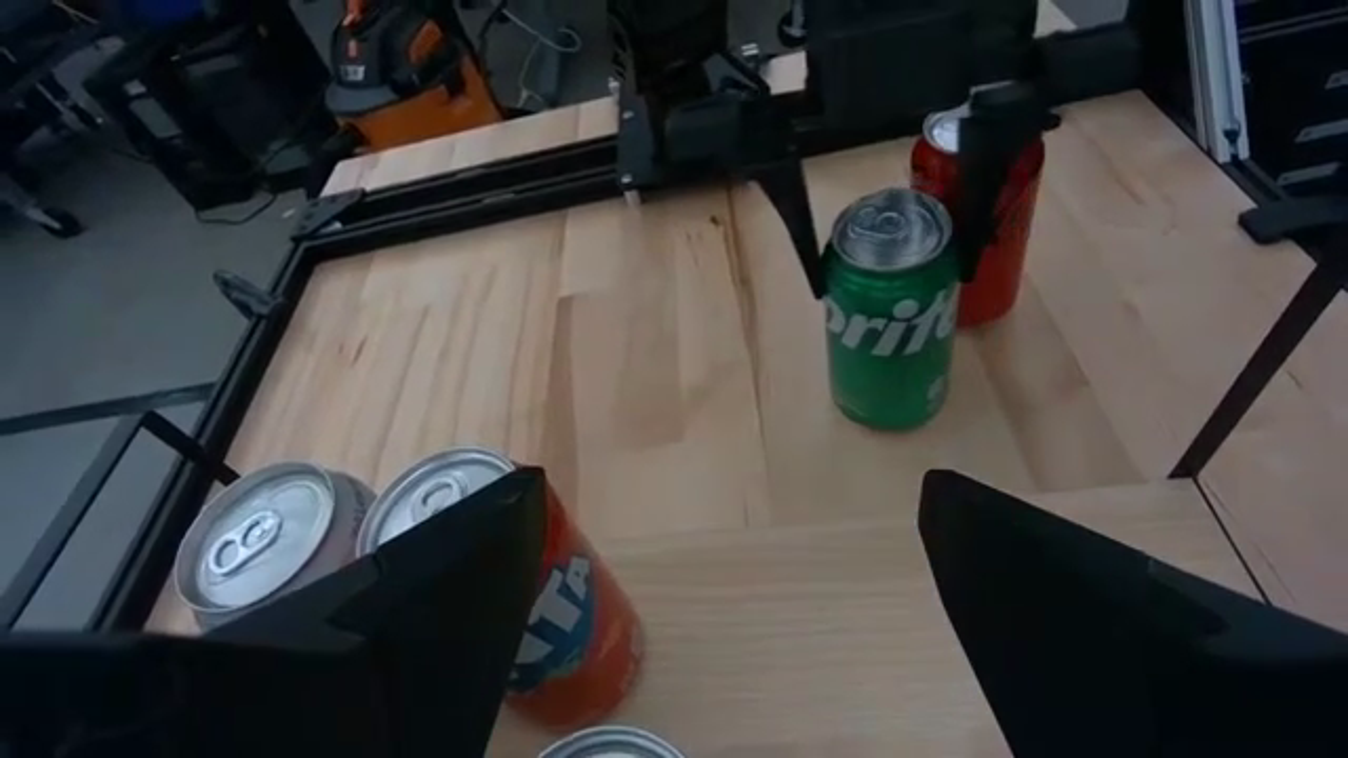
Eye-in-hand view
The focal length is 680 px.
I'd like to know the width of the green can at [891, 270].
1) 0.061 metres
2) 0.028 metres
1
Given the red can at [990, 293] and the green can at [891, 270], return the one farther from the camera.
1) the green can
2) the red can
2
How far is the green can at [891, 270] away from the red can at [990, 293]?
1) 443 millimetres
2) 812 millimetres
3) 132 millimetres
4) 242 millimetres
3
